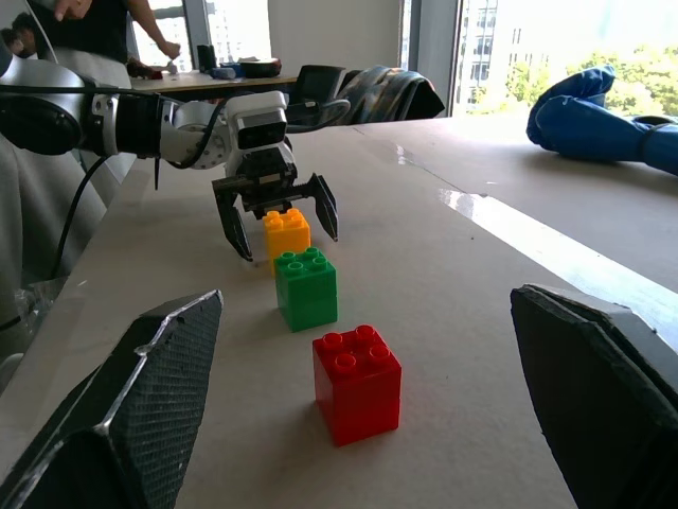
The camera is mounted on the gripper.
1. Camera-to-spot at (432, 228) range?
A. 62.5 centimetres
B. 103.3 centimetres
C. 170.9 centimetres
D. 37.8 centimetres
D
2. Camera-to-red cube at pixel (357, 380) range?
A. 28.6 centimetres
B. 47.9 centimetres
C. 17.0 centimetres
C
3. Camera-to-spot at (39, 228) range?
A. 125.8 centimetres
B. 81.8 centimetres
B
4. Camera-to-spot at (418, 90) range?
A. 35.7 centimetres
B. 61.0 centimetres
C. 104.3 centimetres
C
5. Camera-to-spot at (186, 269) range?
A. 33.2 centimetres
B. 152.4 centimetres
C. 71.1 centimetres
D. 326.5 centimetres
A
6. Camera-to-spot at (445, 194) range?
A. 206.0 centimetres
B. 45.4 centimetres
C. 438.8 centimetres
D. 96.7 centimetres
B
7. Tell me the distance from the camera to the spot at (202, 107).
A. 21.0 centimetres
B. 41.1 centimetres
B
